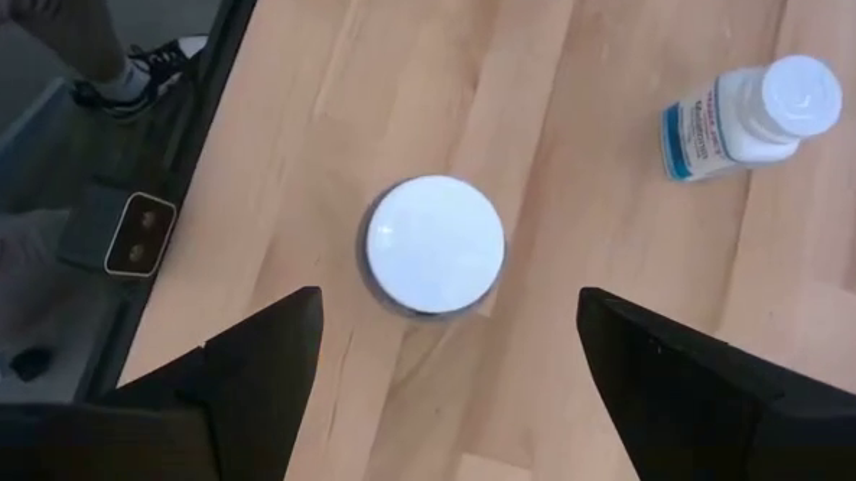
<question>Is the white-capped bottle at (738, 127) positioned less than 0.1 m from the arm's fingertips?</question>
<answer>no</answer>
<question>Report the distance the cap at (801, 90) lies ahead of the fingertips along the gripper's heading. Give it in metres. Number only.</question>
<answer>0.126</answer>
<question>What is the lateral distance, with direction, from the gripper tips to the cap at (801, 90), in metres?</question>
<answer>right: 0.168</answer>
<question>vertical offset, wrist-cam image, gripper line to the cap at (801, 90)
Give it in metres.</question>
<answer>up: 0.039</answer>
